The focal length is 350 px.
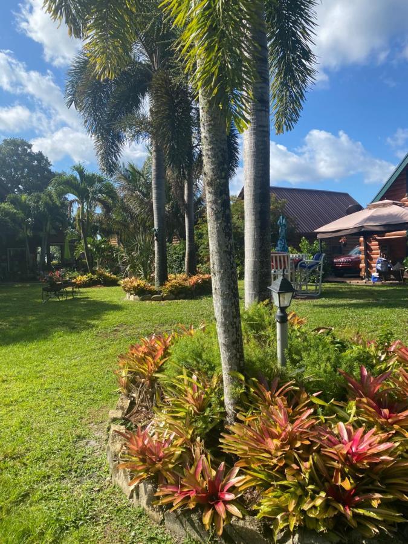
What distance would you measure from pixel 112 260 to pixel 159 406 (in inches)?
855

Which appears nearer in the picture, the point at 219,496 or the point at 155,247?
the point at 219,496

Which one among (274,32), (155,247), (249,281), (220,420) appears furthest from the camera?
(155,247)

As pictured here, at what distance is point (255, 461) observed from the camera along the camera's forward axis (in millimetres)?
2102

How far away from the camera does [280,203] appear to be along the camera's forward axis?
783 inches

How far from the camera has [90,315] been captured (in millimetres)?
9430

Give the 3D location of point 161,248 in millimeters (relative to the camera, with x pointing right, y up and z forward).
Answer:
(-1511, 820, 12445)

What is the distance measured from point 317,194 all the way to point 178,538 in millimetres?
27325

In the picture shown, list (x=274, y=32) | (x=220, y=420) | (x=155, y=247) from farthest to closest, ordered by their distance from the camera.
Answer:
(x=155, y=247) → (x=274, y=32) → (x=220, y=420)

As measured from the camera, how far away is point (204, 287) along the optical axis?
41.1 ft

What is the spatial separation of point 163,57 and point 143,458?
43.8 feet

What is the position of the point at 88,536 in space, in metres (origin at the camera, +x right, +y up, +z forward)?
(-0.71, -1.62, 2.17)

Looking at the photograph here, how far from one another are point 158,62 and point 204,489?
13615 mm

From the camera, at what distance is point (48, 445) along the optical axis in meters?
3.23

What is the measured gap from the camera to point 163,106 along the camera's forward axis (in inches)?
428

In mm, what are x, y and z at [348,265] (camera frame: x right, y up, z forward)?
(6531, 287, 15977)

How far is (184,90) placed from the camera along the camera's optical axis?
438 inches

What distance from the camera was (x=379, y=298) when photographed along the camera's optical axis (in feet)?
30.4

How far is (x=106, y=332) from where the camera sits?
7.45 metres

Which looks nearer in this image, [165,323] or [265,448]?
[265,448]

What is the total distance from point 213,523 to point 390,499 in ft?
3.17

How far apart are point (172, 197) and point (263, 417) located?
19.8m

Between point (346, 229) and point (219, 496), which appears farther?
point (346, 229)
